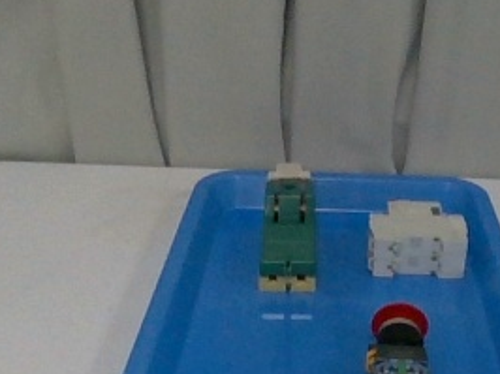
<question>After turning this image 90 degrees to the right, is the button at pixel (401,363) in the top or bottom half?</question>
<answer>bottom</answer>
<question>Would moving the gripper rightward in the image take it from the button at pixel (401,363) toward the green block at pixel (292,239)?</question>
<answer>no</answer>
